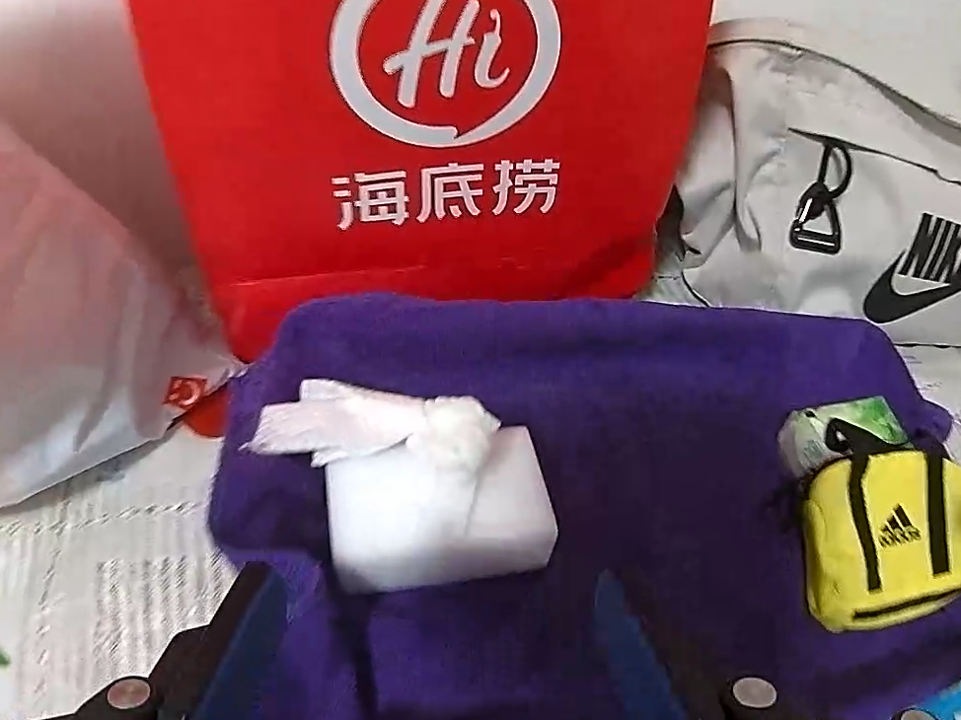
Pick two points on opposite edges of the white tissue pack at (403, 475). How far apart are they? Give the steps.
Real size ≈ 7.2 cm
Endpoints: (403, 396), (403, 589)
Size in the image = 589 - 396 = 193 px
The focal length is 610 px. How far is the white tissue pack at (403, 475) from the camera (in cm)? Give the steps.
Depth = focal length · real size / size in the image = 610 · 7.2 / 193 = 22.8 cm
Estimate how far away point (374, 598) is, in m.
0.221
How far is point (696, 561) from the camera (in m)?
0.234
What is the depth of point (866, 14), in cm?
31.1
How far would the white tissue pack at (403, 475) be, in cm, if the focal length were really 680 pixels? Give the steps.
Depth = focal length · real size / size in the image = 680 · 7.2 / 193 = 25.4 cm
